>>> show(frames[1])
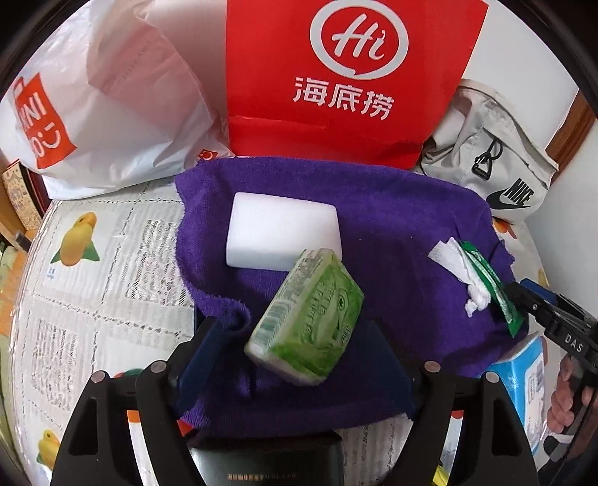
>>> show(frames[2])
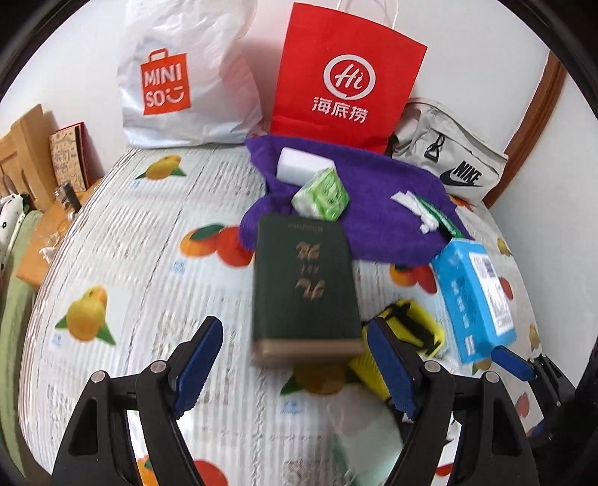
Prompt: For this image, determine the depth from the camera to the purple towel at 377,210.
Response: Roughly 32.6 centimeters

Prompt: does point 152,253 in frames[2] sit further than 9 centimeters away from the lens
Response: Yes

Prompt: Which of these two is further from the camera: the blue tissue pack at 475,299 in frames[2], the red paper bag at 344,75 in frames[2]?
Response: The red paper bag

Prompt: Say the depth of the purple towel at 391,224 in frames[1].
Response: Roughly 22.1 centimeters

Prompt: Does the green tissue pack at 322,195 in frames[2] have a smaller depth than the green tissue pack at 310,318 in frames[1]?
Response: No

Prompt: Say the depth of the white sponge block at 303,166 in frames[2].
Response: Roughly 28.9 centimeters

